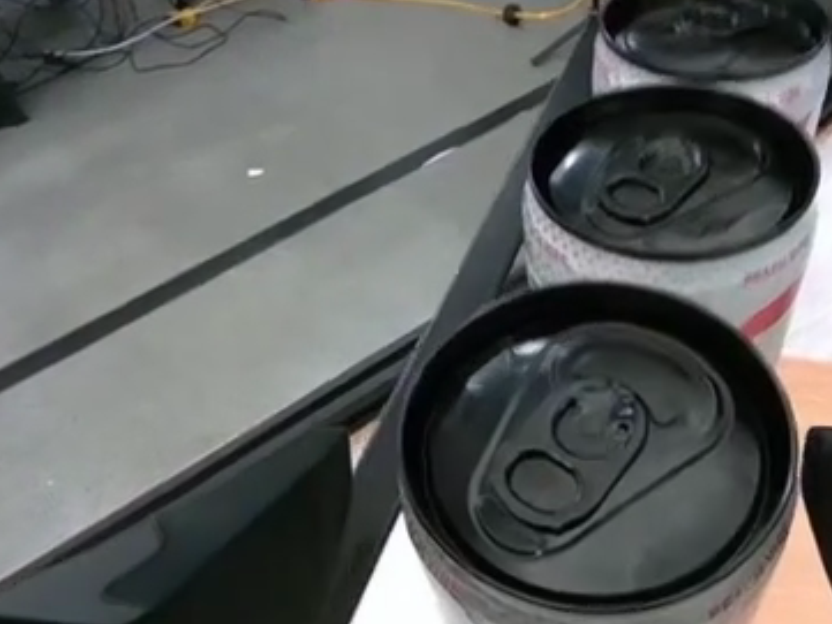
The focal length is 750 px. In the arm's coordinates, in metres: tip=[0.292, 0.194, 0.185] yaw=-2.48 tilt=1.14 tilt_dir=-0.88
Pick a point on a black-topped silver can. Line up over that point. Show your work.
Black-topped silver can: at (600, 434)
Where the gripper would land: (571, 458)
Gap right in the picture ≈ 0.004 m
Gap up in the picture ≈ -0.001 m
Picture right, in the arm's axes = (cos(yaw), sin(yaw)) = (cos(-2.48), sin(-2.48)) = (-0.789, -0.614)
Picture up, in the arm's axes = (-sin(yaw), cos(yaw)) = (0.614, -0.789)
Move = gap right · picture right + gap up · picture up = 0.004 · (-0.789, -0.614) + (-0.001) · (0.614, -0.789) = (-0.004, -0.002) m
New position = tip + move = (0.292, 0.194) + (-0.004, -0.002) = (0.288, 0.192) m
Distance to move = √((-0.004)² + (-0.002)²) = 0.004 m
Lined up before the move (within 0.02 m)? 0.004 < 0.02, so yes
